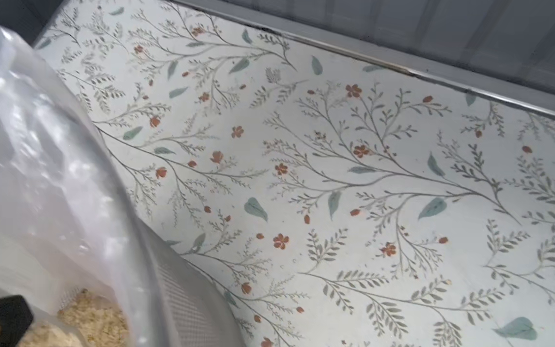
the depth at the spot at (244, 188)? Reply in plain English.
I'd say 0.388 metres.

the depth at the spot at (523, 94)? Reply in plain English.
I'd say 0.410 metres.

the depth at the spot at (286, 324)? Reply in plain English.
I'd say 0.326 metres.

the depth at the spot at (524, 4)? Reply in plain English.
I'd say 0.355 metres.

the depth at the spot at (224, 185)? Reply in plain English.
I'd say 0.392 metres.

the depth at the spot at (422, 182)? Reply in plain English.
I'd say 0.379 metres.

